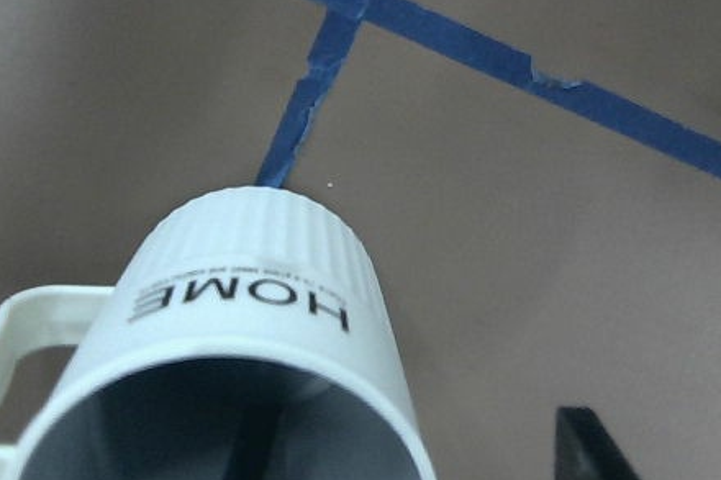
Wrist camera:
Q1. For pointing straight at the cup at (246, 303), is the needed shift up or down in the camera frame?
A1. Up

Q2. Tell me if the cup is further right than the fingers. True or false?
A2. False

